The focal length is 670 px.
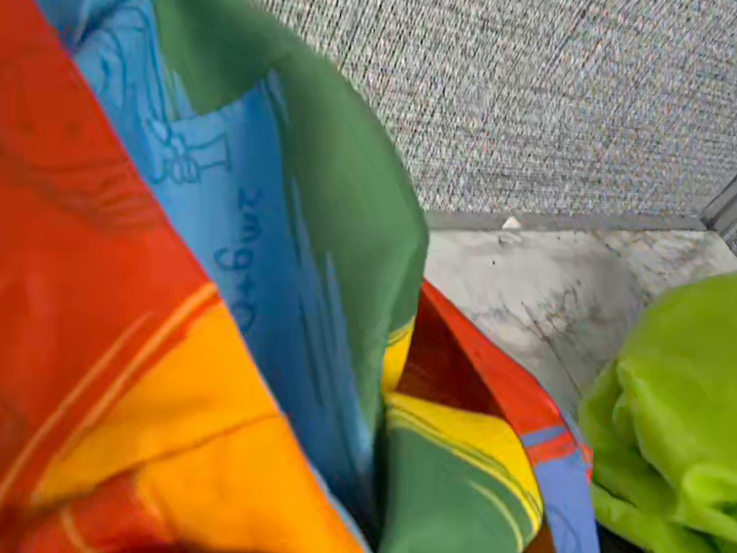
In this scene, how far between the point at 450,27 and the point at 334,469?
1.400 feet

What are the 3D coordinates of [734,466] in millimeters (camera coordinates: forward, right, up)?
(392, 209, -100)

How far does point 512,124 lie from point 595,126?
106mm

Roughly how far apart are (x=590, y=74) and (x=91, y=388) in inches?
22.69

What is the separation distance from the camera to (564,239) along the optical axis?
0.641 m

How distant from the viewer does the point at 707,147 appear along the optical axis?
2.449ft

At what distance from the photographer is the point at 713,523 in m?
0.365

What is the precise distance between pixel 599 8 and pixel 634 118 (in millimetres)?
158

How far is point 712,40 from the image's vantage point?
60.5 cm

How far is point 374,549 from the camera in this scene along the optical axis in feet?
0.317

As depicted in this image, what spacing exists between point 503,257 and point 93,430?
525 mm

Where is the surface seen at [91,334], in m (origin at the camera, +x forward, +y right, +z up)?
(0.075, -0.031, -0.006)

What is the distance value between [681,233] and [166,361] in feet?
2.559

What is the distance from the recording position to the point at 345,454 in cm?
10.0

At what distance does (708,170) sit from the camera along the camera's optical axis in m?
0.781

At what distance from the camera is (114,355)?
75 millimetres

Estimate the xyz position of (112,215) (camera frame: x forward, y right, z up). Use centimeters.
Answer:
(7.9, -3.0, 0.7)

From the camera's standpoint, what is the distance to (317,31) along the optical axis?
0.431 m
